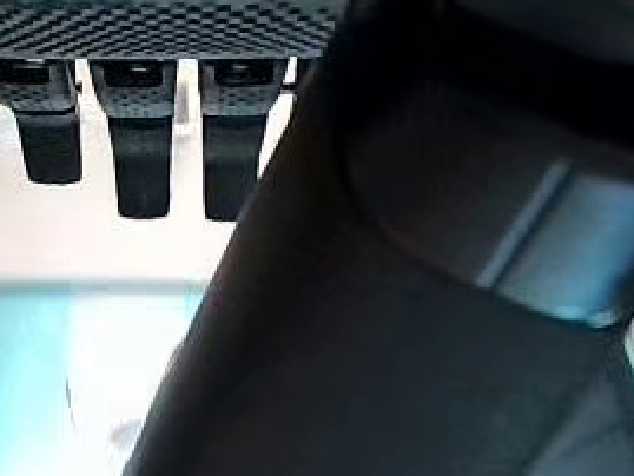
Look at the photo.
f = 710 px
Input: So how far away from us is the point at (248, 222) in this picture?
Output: The point at (248, 222) is at a depth of 2.5 inches.
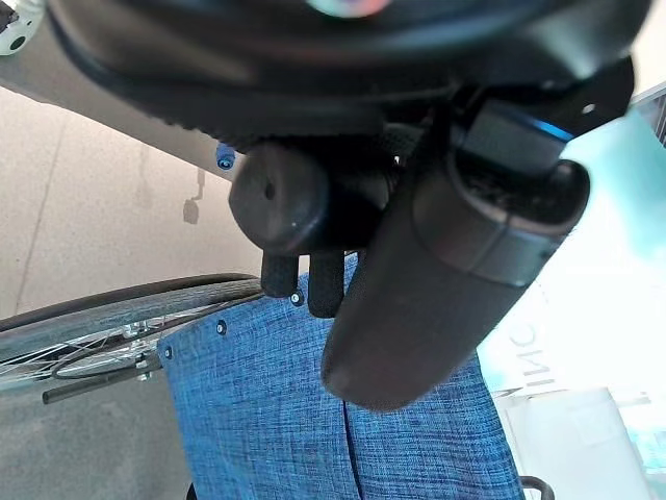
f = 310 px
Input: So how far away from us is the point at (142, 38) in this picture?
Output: The point at (142, 38) is at a depth of 1.6 inches.
